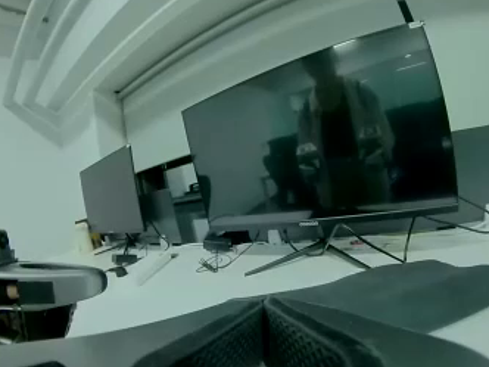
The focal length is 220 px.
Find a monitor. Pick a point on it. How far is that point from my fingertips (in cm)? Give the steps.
Where the fingertips would meet: pixel (254, 292), depth ≈ 10.7 cm
Monitor: pixel (339, 134), depth ≈ 42.7 cm
Ahead = object depth − fingertip depth = 42.7 − 10.7 = 32.0 cm
Right of the fingertips ≈ 15.0 cm
Down from the fingertips ≈ -15.9 cm
Distance = √(ahead² + right² + down²) = √(32.0² + 15.0² + (-15.9)²) = 38.8 cm
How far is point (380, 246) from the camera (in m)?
0.51
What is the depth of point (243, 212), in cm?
57.5
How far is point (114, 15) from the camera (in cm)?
89.7
